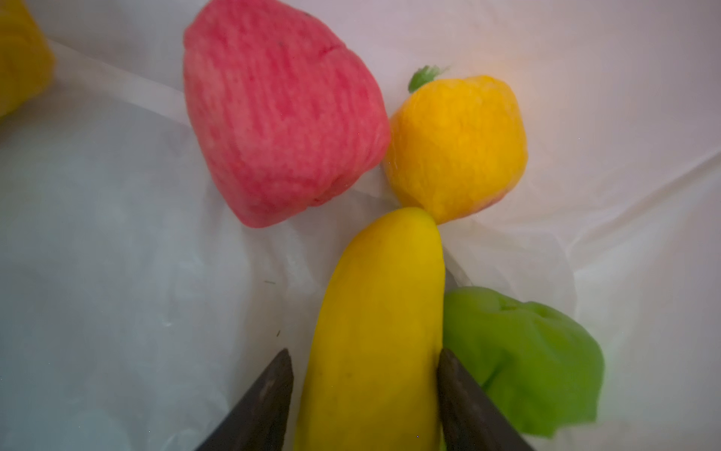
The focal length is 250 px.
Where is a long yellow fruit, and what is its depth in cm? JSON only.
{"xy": [369, 400], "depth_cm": 7.2}
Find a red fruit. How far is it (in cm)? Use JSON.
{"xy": [284, 99], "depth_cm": 6.5}
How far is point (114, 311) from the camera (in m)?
0.092
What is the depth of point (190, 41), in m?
0.065
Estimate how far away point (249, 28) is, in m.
0.065
